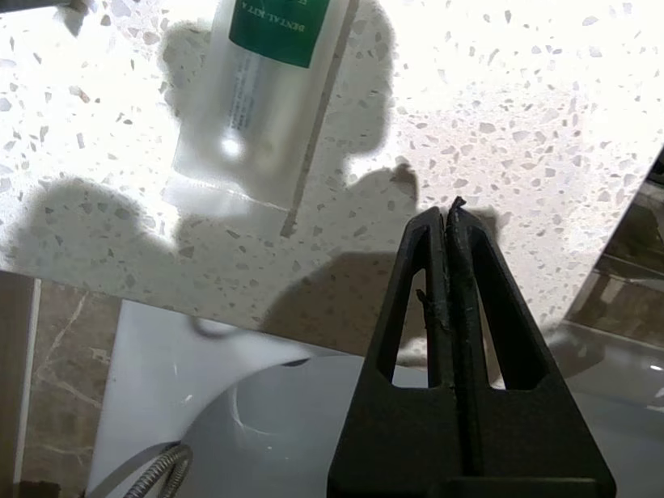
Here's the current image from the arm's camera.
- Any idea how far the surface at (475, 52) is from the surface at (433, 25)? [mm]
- The 3D distance between the surface at (475, 52) and the surface at (433, 25) comes to 16 mm.
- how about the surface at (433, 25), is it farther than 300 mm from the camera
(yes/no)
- No
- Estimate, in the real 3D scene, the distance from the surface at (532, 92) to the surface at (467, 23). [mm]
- Measured point to point, the surface at (532, 92) and the surface at (467, 23) are 32 mm apart.
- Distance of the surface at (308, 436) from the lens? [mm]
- The surface at (308, 436) sits 1007 mm from the camera.
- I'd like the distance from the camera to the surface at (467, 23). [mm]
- In camera coordinates, the surface at (467, 23) has a depth of 161 mm.
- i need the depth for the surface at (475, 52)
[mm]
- In camera coordinates, the surface at (475, 52) has a depth of 165 mm.
